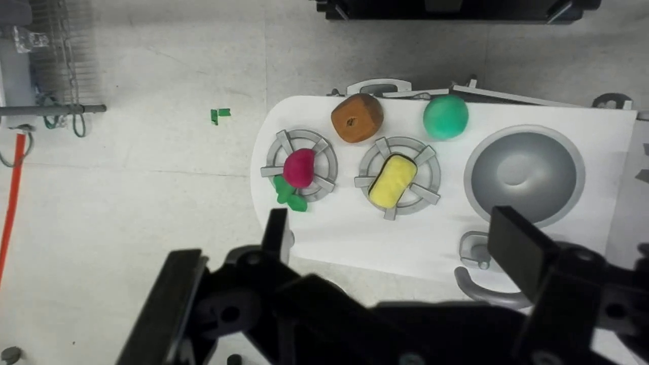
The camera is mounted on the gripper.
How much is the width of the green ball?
Approximately 6.5 cm
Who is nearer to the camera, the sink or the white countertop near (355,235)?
The sink
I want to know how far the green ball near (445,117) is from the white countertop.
Approximately 25.9 cm
